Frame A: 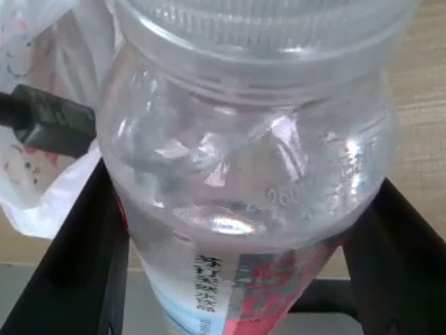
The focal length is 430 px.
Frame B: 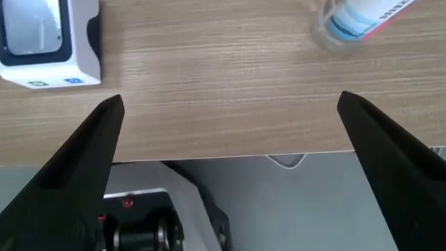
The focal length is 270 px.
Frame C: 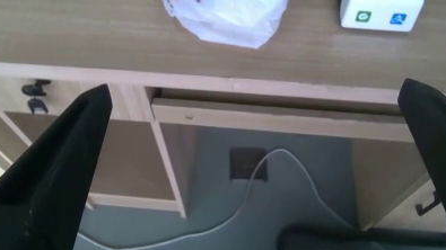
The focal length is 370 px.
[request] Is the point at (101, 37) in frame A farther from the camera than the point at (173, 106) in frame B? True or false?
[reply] True.
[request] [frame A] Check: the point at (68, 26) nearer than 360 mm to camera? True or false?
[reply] False.
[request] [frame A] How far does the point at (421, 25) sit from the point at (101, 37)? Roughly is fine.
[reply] About 321 mm.
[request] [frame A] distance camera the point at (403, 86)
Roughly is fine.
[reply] About 342 mm.
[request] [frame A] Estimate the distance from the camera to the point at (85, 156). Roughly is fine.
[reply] About 378 mm.
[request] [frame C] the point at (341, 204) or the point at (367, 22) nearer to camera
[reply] The point at (367, 22).
